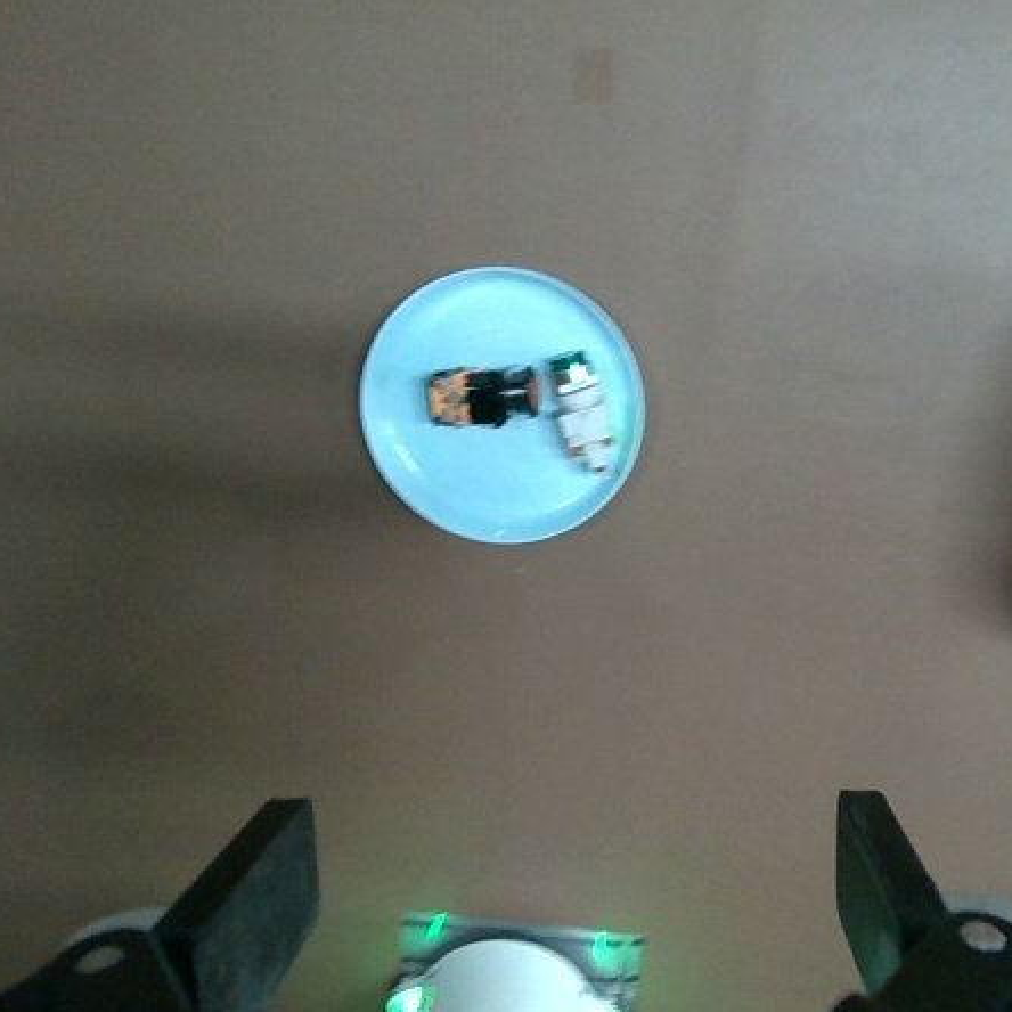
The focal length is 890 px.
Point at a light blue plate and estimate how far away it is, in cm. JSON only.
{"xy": [507, 482], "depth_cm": 60.6}
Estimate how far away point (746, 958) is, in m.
0.719
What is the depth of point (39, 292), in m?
0.579
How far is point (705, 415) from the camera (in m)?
0.595
